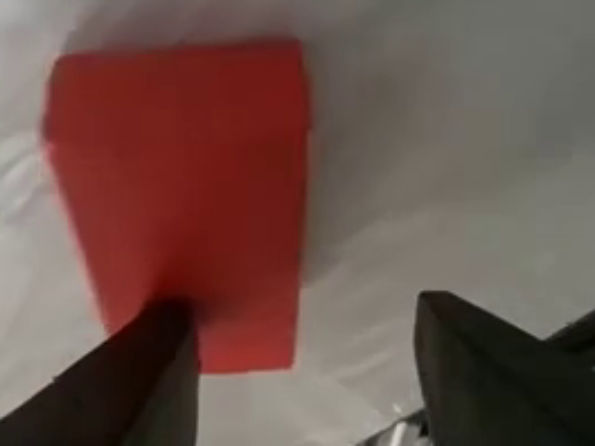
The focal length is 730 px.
**Question:** between the spot at column 564, row 345 and the spot at column 212, row 244 which is further from camera
**Answer:** The spot at column 564, row 345

**Question:** Compare the depth of the spot at column 427, row 435 and the spot at column 235, row 102. Which is farther?
**Answer:** The spot at column 427, row 435

**Question:** depth of the spot at column 208, row 244
Don't use digits.
**Answer:** Nine centimetres

**Question:** Range to the spot at column 528, row 23? Don't use digits.
**Answer:** Ten centimetres

**Question:** The spot at column 235, row 102 from the spot at column 528, row 23, distance? Don't use digits.
**Answer:** Four centimetres

**Question:** i need the depth for the spot at column 481, row 34
Don't use digits.
**Answer:** Ten centimetres

